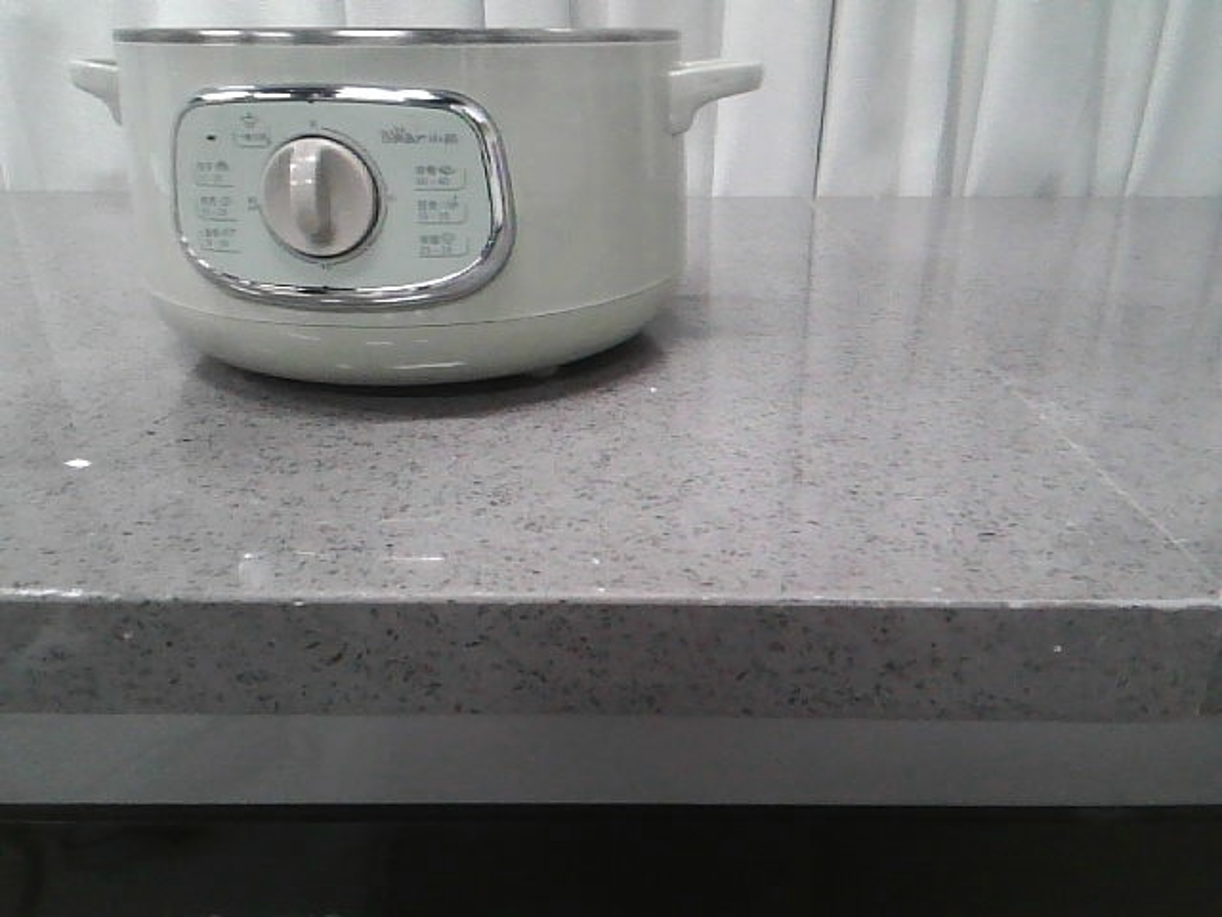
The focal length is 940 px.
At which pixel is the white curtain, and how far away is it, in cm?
(852, 100), 80.0 cm
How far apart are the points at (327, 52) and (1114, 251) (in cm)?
77.6
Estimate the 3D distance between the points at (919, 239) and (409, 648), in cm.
73.2
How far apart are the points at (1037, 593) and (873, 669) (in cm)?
4.8
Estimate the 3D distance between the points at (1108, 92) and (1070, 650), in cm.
75.5
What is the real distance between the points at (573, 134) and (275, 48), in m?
0.104
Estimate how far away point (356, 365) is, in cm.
34.9
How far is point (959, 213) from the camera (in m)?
0.850
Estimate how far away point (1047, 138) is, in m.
0.808
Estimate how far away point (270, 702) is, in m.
0.265
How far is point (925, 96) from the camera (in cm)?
81.5
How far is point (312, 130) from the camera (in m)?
0.313
